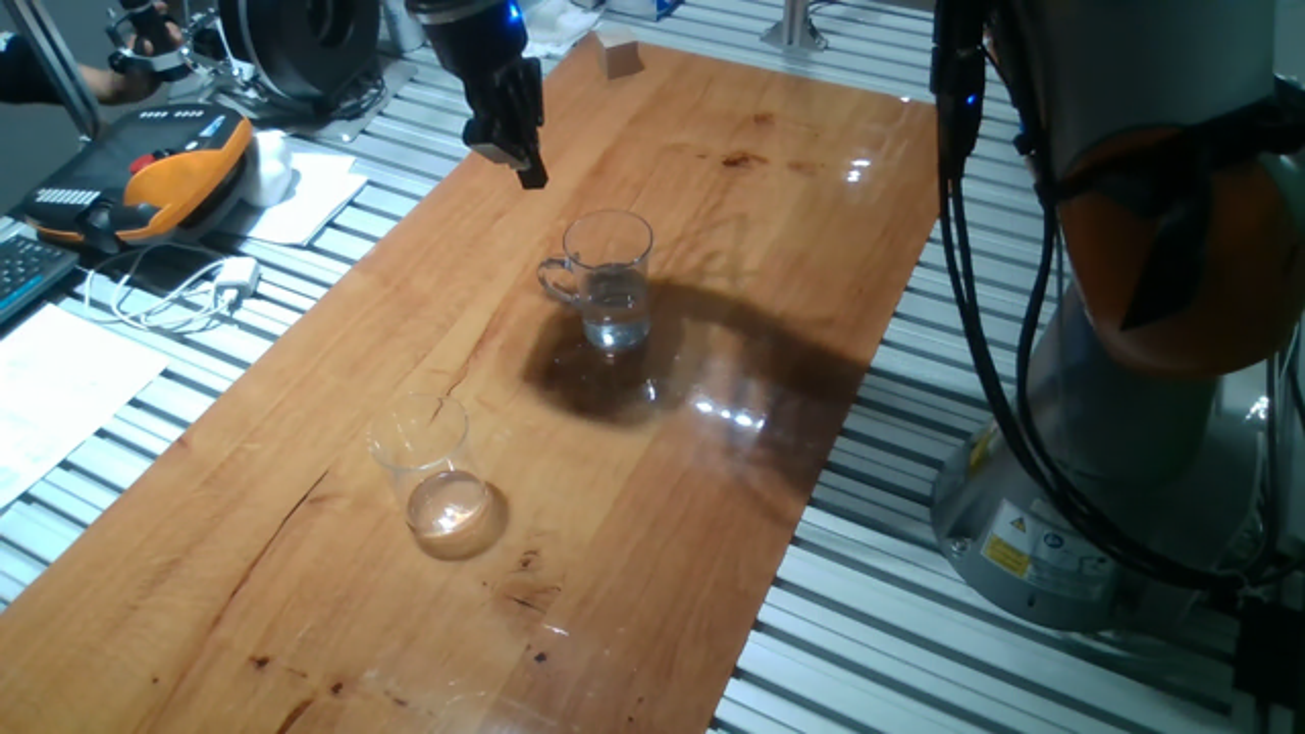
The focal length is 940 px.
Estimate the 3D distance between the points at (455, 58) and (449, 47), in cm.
0.9
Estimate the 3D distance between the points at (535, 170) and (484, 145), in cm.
7.2
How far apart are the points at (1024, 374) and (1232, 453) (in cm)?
14.8
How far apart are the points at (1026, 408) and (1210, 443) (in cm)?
11.9
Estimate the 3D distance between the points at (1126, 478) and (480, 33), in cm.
56.8
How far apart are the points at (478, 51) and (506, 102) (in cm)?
5.5
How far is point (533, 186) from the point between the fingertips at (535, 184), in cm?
2.0
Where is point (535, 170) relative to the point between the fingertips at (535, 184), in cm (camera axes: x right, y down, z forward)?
0.3, -0.8, -2.5
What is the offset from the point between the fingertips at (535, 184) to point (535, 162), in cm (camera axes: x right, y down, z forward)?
0.3, -1.5, -2.6
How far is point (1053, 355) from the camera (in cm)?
68.2
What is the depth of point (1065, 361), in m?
0.68
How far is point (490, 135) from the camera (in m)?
0.74
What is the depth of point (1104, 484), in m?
0.66
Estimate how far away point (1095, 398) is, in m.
0.66
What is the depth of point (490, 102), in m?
0.75
